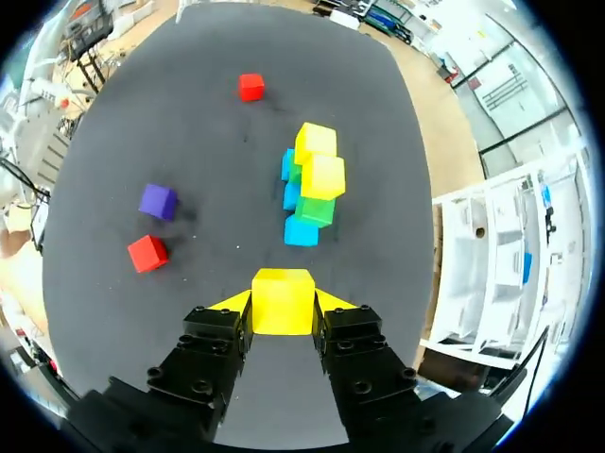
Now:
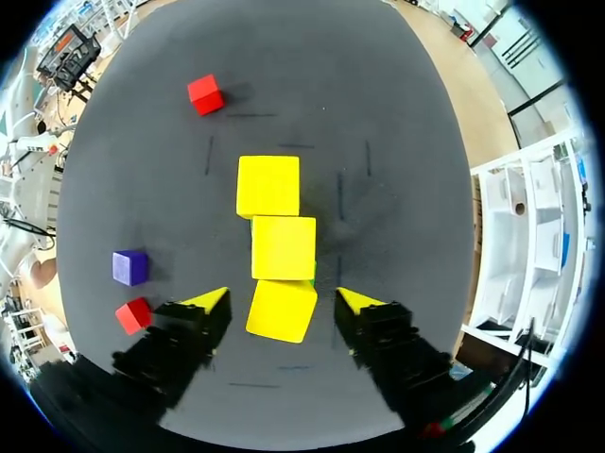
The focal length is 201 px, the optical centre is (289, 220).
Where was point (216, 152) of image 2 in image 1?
[254, 129]
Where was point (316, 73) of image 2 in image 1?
[328, 91]
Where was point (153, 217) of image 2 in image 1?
[190, 167]
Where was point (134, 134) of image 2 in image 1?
[177, 101]
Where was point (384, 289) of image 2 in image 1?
[368, 245]
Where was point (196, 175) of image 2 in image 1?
[236, 141]
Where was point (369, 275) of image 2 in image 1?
[357, 232]
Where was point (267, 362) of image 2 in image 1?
hidden
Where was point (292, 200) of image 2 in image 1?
[332, 149]
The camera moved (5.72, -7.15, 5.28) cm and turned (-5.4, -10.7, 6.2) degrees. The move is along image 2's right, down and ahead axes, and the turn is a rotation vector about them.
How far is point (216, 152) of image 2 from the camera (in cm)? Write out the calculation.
Match in image 1: (254, 129)
Lens distortion: too large to triangulate
Estimated depth ≈ 18.3 cm
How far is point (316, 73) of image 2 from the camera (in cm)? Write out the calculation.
Match in image 1: (328, 91)
Lens distortion: too large to triangulate
Estimated depth ≈ 19.2 cm
